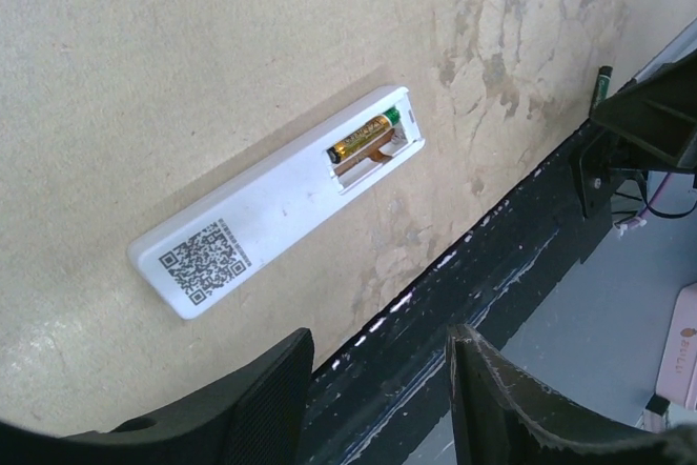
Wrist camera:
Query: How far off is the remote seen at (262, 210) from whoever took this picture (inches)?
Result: 7.6 in.
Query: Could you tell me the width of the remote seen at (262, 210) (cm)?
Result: 3.7 cm.
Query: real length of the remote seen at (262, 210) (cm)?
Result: 14.7 cm.
